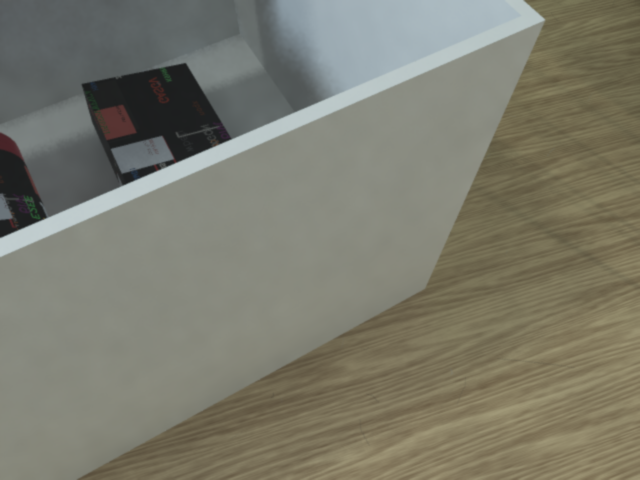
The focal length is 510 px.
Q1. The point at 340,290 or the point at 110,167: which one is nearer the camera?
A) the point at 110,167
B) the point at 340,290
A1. B) the point at 340,290

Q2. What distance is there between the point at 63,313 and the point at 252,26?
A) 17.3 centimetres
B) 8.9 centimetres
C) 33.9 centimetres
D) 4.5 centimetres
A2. C) 33.9 centimetres

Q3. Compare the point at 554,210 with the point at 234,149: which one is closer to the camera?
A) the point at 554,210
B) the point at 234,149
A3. B) the point at 234,149

